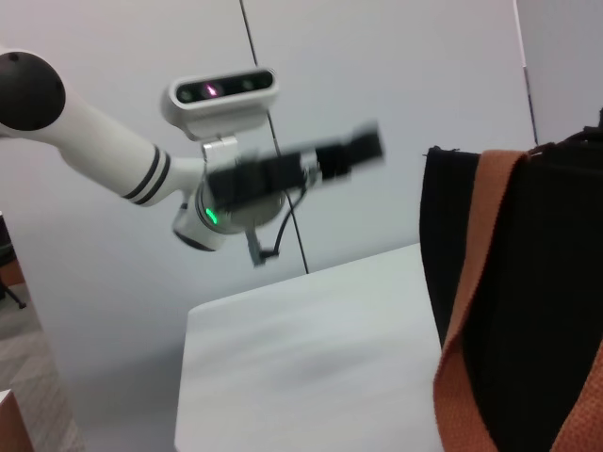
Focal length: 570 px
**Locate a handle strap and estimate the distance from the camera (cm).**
(476, 283), 26.5 cm

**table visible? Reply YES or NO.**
YES

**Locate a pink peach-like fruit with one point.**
I can't see the pink peach-like fruit here.

